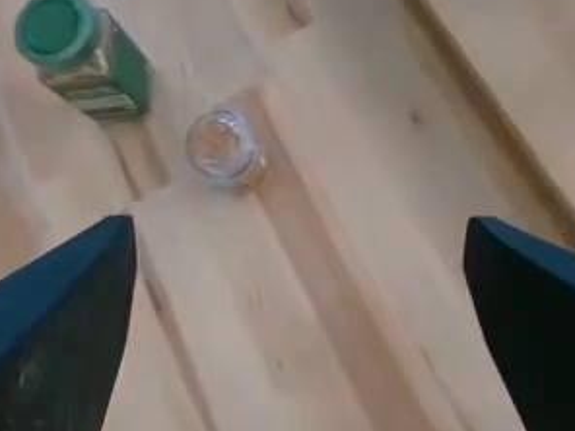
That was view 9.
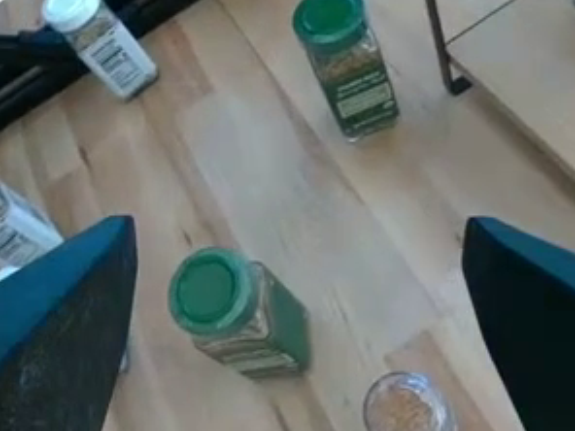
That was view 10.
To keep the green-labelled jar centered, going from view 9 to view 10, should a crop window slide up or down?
down
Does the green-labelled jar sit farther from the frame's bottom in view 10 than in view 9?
no
